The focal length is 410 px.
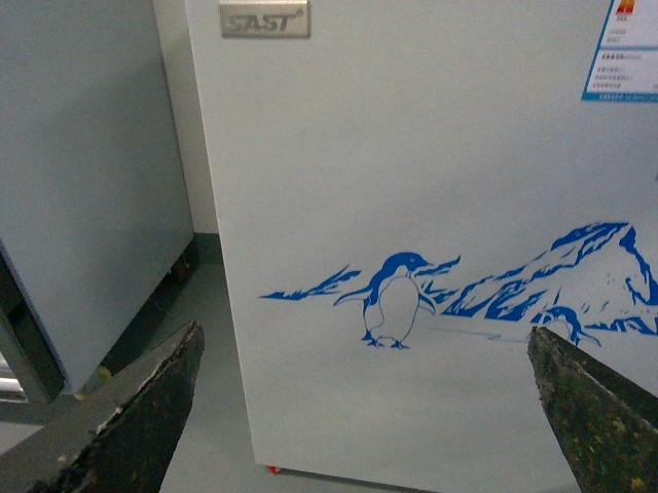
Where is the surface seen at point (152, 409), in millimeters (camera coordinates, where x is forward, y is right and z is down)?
(77, -33, 30)

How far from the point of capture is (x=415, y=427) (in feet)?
1.705

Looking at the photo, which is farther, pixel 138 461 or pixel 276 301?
pixel 276 301

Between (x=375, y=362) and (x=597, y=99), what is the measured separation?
33.1cm

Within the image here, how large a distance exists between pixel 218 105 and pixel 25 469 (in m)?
0.341

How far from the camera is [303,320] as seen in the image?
0.461 meters

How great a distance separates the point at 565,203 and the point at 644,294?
0.125m

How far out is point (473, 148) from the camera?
0.342m

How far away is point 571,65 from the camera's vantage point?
30.0 centimetres

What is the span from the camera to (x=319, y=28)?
12.45 inches

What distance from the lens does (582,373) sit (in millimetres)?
81

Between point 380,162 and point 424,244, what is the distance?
0.091 metres

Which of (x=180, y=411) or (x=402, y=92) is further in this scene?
(x=402, y=92)

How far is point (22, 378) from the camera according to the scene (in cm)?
62.6

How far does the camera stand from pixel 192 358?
9.4cm

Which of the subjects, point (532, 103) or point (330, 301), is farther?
point (330, 301)

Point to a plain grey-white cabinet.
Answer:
(83, 184)

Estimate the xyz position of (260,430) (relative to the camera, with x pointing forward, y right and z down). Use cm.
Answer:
(58.1, -9.7, 25.4)
